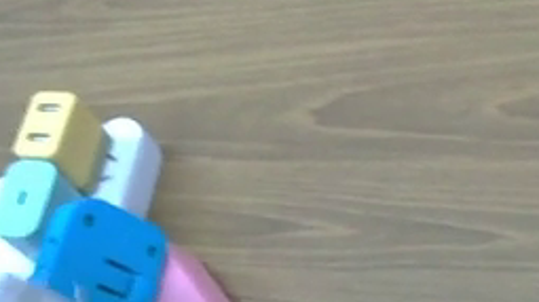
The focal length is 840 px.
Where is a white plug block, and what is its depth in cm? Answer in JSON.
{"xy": [129, 174], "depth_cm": 46.1}
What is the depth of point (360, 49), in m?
0.476
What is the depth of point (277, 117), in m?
0.476
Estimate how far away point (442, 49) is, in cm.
45.4
